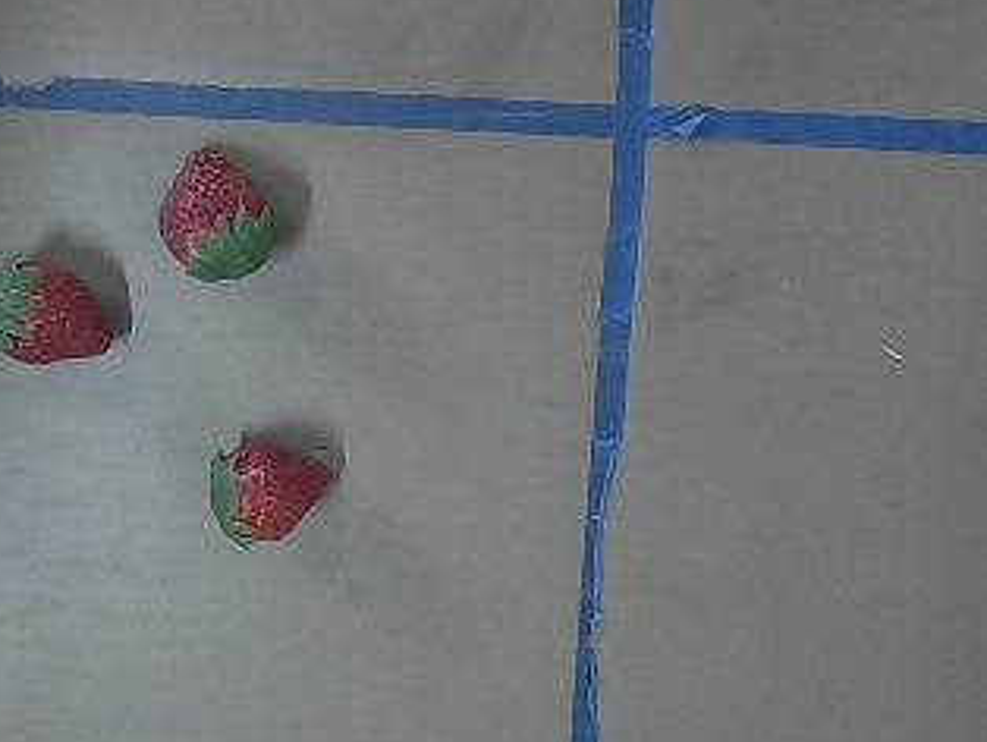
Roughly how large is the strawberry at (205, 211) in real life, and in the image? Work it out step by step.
True size ≈ 3.5 cm
Edges: (174, 180), (260, 267)
Apparent size = √((260 - 174)² + (267 - 180)²) = 122 px
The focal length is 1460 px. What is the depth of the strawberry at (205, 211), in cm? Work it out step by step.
Depth = focal length · true size / apparent size = 1460 · 3.5 / 122 = 41.9 cm
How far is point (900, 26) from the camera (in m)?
0.43
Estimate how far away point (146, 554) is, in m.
0.48
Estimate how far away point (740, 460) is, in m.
0.47
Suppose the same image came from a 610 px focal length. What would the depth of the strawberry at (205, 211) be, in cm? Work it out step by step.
Depth = focal length · true size / apparent size = 610 · 3.5 / 122 = 17.5 cm
